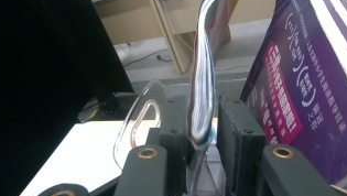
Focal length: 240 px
Is pixel column 340, row 111 nearer the camera than the thick purple book at column 304, row 91, or is it the reverse?

pixel column 340, row 111

Estimate depth: pixel column 168, row 9. I need it in cm.

152.5

Give me the direct distance from the thick purple book at column 304, row 91 to pixel column 168, row 9. I need it in cm.

150.0

In terms of distance from the camera, does pixel column 133, row 52 exceed pixel column 272, row 183? Reply YES or NO.

YES

Answer this for the image: pixel column 121, row 79 closer to the camera than pixel column 291, row 125? Reply YES or NO.

NO

